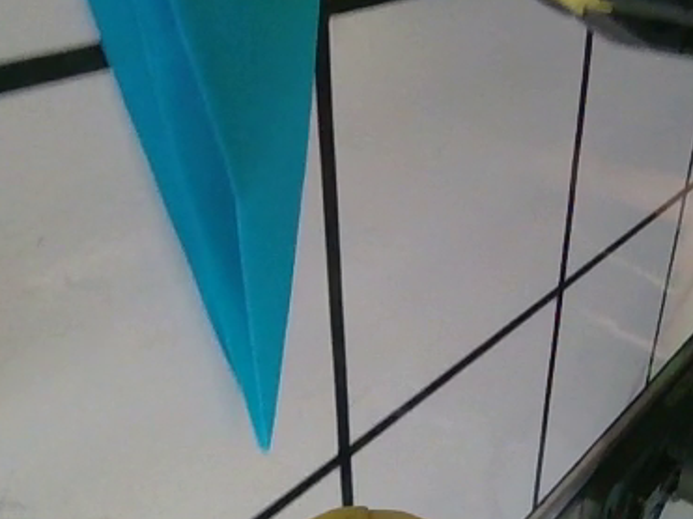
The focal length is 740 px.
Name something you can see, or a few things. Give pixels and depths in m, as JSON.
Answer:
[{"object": "paper plane", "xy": [223, 68], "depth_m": 0.110}]

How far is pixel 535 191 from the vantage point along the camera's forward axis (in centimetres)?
20.4

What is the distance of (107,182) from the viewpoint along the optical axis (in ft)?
0.351

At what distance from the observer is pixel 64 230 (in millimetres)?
104

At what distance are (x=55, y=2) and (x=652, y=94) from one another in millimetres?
206

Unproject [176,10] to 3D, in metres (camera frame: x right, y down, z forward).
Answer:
(-0.023, -0.034, 0.102)

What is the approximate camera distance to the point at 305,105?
124 mm

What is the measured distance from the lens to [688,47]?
0.107 meters

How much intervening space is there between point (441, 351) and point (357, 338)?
0.038 meters

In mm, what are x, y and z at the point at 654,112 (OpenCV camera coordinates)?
(105, -50, 251)

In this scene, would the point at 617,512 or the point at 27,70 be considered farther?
the point at 617,512

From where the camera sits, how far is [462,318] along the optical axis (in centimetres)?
19.5

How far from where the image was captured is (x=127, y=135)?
107 mm

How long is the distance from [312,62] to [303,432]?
7.9cm

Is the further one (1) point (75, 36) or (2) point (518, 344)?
(2) point (518, 344)

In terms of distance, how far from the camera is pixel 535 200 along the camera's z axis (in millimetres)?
206

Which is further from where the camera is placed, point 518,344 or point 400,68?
point 518,344
